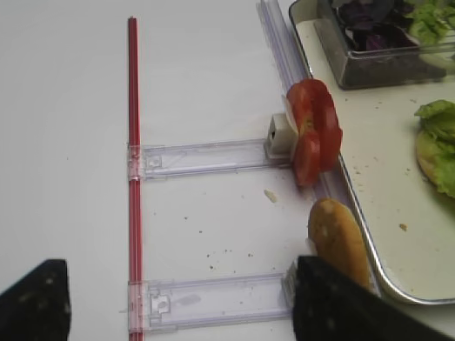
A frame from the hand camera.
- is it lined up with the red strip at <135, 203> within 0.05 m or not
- No.
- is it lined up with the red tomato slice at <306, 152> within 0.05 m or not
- No.
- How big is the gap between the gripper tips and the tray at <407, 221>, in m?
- That's about 0.305 m.
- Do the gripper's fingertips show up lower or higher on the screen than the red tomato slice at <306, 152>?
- In the picture, the gripper's fingertips appear lower than the red tomato slice at <306, 152>.
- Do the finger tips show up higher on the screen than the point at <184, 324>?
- Yes.
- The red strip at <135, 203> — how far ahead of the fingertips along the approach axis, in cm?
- It's 25.2 cm.
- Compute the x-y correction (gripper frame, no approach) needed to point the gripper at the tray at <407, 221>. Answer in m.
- The gripper should go 0.192 m right and 0.087 m down.
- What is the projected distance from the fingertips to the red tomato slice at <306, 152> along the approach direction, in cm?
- Roughly 23.0 cm.
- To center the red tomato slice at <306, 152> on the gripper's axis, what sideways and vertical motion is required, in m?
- Go 0.105 m right and 0.029 m down.
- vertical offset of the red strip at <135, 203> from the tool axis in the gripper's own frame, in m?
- Move the gripper 0.084 m down.
